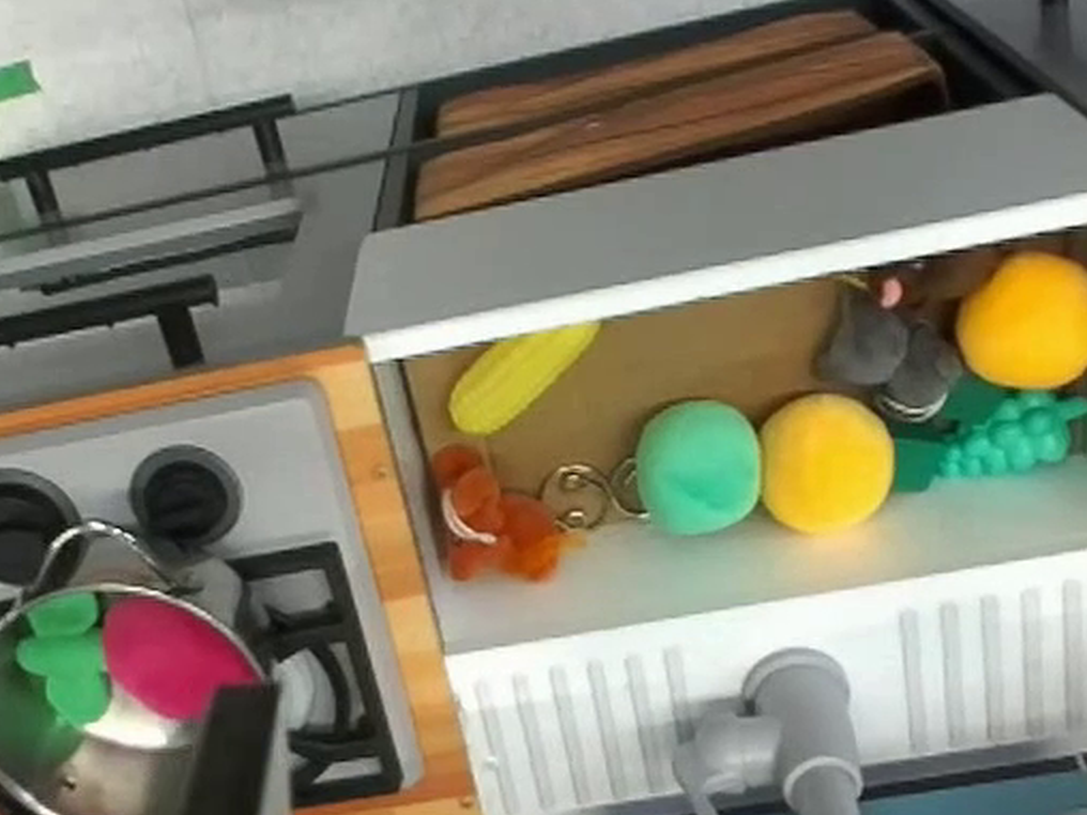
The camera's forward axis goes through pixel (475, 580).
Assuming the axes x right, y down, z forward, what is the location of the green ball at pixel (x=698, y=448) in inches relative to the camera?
4.4, -2.5, 30.6
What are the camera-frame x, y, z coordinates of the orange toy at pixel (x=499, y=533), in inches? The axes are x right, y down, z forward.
0.6, -0.9, 30.9
